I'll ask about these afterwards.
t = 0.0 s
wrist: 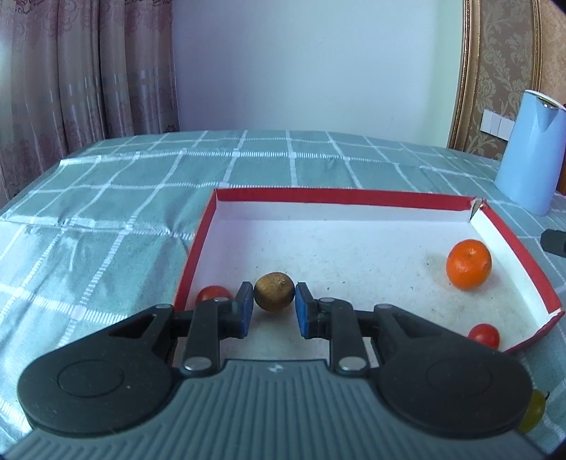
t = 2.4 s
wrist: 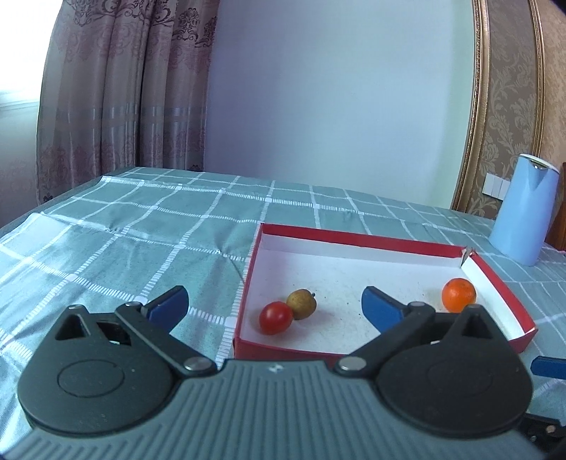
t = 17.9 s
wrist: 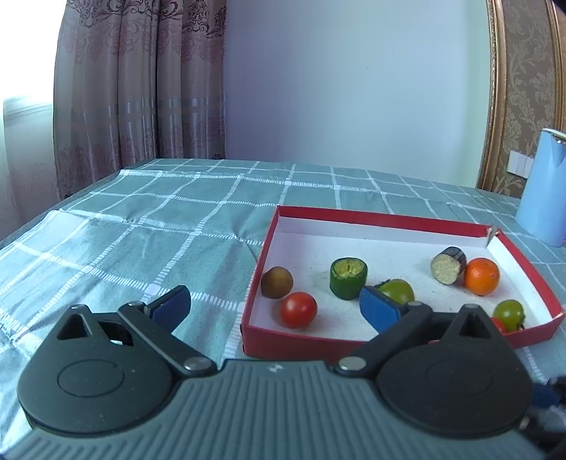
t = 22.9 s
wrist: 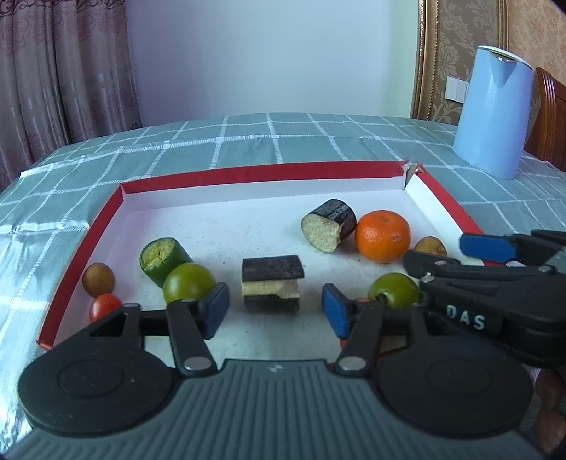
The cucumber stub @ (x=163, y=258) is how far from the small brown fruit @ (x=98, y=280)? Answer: around 2.2 inches
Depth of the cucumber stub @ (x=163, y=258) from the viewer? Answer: around 6.4 inches
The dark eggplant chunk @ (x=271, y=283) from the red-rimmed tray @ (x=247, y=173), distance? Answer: around 5.6 inches
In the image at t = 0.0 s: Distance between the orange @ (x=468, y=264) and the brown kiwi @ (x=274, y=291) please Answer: around 6.7 inches
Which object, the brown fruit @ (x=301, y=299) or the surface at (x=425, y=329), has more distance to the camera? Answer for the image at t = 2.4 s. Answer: the brown fruit @ (x=301, y=299)
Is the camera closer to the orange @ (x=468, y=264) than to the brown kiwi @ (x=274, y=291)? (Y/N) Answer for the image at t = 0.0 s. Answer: N
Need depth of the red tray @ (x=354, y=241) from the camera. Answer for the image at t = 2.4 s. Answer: around 12.9 inches
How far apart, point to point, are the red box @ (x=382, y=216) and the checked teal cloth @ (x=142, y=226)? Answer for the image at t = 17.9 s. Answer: around 12.2 inches
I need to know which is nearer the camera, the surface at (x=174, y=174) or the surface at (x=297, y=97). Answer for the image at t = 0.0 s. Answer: the surface at (x=174, y=174)
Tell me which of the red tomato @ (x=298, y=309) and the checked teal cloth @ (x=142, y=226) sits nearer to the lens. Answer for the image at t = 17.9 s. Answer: the red tomato
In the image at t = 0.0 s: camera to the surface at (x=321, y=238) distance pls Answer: around 9.6 inches
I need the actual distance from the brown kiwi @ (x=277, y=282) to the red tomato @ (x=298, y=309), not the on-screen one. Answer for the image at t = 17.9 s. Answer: around 1.3 inches
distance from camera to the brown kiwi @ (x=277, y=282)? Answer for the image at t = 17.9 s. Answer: around 8.3 inches
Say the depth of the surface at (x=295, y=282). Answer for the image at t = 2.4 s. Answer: around 10.8 inches
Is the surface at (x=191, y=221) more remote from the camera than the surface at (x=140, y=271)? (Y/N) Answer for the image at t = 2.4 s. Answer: Y
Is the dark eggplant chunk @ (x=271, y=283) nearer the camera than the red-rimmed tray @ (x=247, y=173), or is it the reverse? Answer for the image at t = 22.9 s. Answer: the dark eggplant chunk
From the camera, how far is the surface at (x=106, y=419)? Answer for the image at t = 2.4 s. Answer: around 1.4 inches
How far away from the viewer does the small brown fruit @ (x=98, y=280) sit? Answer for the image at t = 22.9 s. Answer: around 6.1 inches
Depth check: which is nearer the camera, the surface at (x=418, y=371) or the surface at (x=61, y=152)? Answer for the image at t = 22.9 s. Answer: the surface at (x=418, y=371)
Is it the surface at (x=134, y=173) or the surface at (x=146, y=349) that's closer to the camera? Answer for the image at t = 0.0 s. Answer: the surface at (x=146, y=349)
